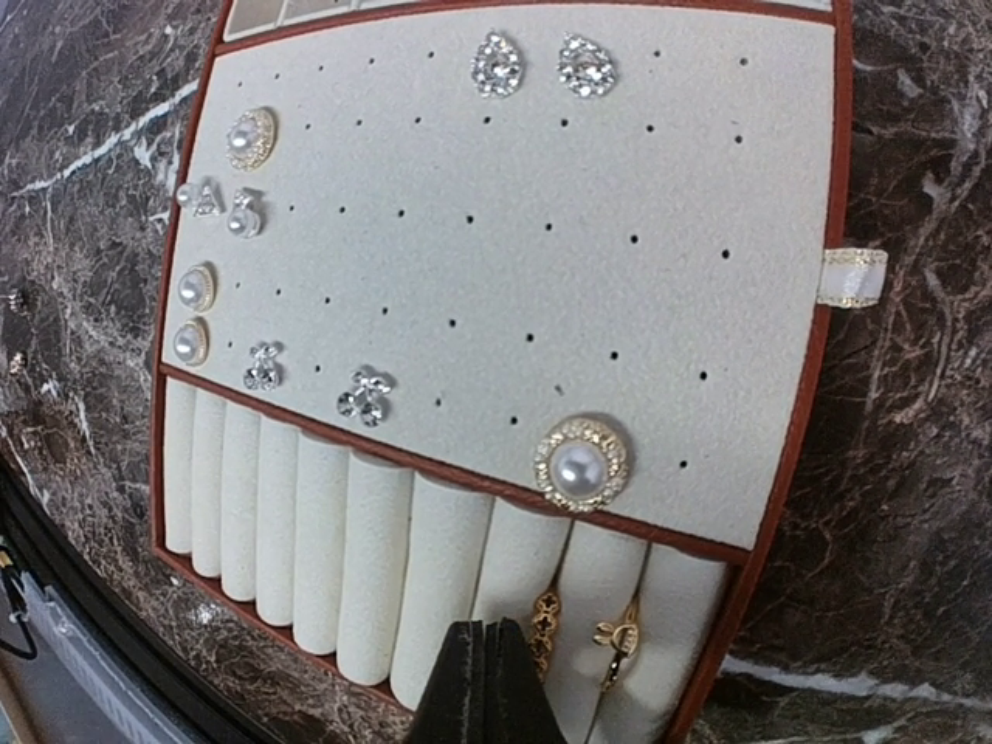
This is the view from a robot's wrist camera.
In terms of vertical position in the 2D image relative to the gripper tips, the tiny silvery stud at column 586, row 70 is further up.
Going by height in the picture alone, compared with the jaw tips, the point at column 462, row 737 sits lower.
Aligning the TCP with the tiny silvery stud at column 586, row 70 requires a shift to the right.
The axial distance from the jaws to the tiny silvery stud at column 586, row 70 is 3.1 cm.
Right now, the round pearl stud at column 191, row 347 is 9.7 cm from the gripper tips.
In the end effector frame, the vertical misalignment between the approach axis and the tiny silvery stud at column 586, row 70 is 9.9 cm up.
